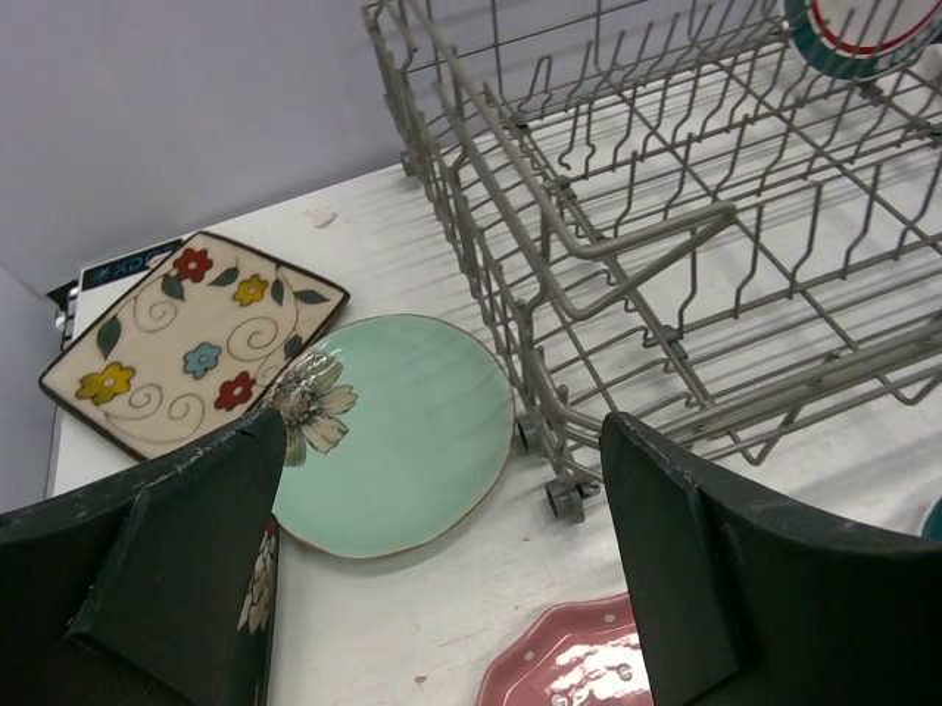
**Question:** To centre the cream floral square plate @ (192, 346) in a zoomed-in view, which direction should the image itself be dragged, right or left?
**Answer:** right

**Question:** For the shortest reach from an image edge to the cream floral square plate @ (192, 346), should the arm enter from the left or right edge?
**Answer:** left

